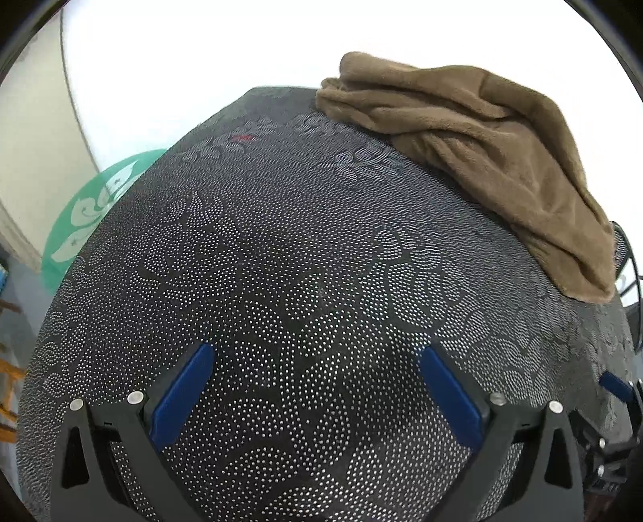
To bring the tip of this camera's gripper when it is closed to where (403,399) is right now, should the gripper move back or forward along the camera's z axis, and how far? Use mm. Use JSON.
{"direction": "back", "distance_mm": 25}

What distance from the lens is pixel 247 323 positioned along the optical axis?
0.122 metres

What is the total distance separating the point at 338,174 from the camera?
0.207 meters

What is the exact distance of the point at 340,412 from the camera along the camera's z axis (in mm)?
101

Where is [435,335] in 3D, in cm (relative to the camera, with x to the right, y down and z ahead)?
(6.9, 3.6, 12.8)

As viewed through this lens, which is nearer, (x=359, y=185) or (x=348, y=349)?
(x=348, y=349)

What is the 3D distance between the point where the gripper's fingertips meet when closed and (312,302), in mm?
19

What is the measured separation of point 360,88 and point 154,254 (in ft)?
0.948

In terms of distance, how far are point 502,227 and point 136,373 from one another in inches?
12.55

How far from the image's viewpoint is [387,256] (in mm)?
157

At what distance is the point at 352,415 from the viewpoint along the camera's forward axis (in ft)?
0.328

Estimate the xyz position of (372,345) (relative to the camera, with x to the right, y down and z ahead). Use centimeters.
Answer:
(2.9, 3.8, 12.2)

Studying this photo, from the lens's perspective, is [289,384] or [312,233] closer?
[289,384]

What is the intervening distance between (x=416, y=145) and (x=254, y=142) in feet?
0.575

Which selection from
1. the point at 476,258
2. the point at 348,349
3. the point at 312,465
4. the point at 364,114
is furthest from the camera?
the point at 364,114

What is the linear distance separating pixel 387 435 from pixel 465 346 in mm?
72

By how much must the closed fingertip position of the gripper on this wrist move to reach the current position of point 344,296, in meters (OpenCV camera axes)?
(0.016, -0.022, 0.006)

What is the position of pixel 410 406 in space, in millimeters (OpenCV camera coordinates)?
(47, 67, 104)

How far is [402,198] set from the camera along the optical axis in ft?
0.647

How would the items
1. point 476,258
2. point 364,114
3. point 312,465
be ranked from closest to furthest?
point 312,465 → point 476,258 → point 364,114

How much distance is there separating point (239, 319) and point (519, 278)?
221mm

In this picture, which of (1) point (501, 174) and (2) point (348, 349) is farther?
(1) point (501, 174)

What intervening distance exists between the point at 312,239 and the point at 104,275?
15.1 centimetres

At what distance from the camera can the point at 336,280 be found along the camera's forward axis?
14.2 centimetres

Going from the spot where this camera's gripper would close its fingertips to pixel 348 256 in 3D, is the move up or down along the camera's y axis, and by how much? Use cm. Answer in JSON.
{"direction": "up", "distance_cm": 4.5}

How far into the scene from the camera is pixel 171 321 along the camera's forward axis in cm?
11.6

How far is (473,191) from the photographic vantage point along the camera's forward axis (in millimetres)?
198
